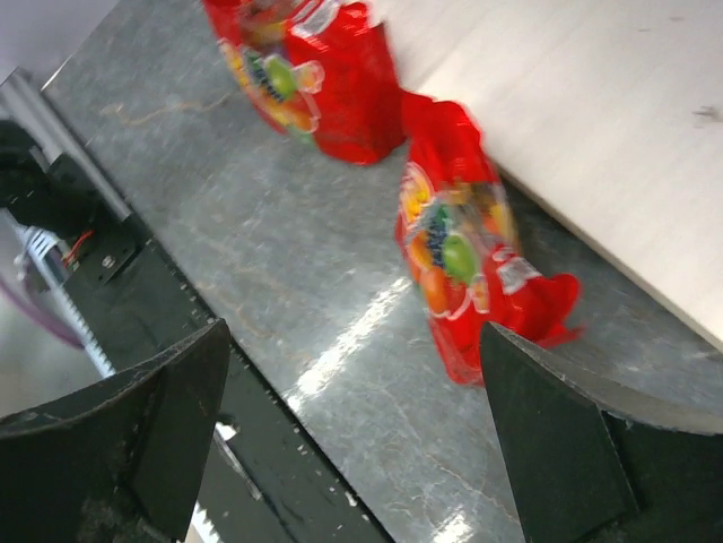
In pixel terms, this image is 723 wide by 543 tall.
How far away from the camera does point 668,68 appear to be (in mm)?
297

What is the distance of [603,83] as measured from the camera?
0.309 m

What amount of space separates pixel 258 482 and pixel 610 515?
36.2cm

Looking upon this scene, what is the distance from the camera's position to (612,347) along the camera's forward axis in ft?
1.065

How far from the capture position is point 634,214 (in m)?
0.282

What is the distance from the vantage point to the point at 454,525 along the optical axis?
1.079 ft

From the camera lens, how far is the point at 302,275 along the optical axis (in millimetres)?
418

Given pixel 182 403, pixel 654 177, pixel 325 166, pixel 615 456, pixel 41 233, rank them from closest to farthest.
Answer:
pixel 615 456 → pixel 182 403 → pixel 654 177 → pixel 325 166 → pixel 41 233

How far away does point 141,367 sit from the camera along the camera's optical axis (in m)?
0.105

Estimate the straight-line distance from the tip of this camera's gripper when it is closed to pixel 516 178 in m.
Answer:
0.219

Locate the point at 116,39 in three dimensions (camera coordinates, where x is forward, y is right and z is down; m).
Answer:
(0.588, -0.327, -0.314)

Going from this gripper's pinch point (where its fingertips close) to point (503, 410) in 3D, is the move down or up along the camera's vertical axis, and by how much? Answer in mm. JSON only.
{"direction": "down", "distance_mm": 18}

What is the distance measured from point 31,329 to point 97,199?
6.84 inches

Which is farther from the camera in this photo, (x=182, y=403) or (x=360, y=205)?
(x=360, y=205)

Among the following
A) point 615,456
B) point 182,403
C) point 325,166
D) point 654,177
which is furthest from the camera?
point 325,166

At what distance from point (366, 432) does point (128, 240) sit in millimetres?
332

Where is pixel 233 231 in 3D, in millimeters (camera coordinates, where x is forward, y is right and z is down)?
(455, -130, -42)

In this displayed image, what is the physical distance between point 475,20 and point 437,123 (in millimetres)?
140

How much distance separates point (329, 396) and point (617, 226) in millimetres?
257

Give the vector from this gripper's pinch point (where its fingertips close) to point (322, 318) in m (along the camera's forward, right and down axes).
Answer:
(0.253, -0.032, 0.021)

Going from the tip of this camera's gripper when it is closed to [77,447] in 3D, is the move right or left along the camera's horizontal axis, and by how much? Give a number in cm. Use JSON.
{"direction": "left", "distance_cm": 4.3}

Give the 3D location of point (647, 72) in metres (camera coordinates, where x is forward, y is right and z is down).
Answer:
(0.301, 0.199, -0.137)

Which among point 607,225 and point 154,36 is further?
point 154,36

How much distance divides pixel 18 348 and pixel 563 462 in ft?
2.021

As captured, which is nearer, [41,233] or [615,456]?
[615,456]

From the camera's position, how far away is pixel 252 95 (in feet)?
1.358

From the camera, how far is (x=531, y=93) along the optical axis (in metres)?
0.323
